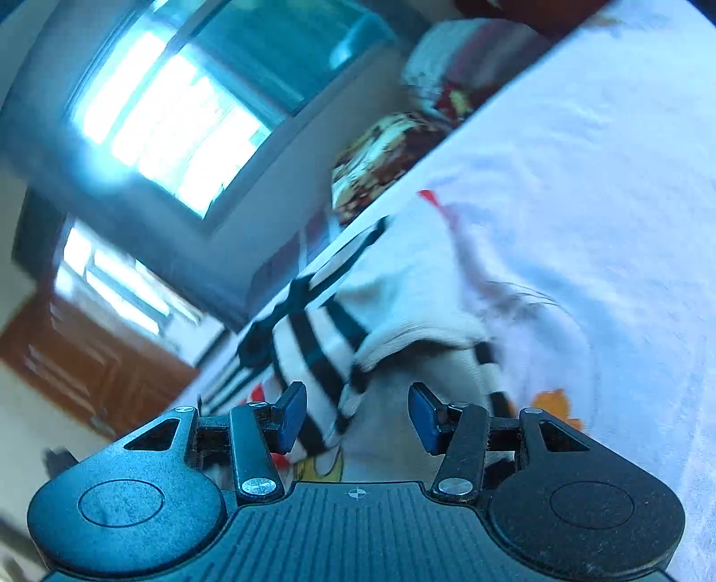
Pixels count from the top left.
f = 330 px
[request] Between the surface at column 628, row 322 and the white bed sheet at column 582, row 156, how far is it? Reply in plain English.
[reply] ~15 cm
[request] For the surface at column 628, row 322 and the surface at column 184, row 343, which is farther from the camera? Reply in plain English.
[reply] the surface at column 184, row 343
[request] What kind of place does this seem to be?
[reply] A room indoors
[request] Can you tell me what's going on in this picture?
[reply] A tilted view past a dark gripper shows a crumpled piece of white fabric with black stripes lying on a pale sheet, with windows and a wooden door in the background.
[request] From the camera's point of view, is the white bed sheet at column 582, row 156 more than 10 cm away? Yes or no?
[reply] Yes.
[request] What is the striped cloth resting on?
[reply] A pale sheet
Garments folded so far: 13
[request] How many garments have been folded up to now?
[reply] So far, 13 garments have been folded.
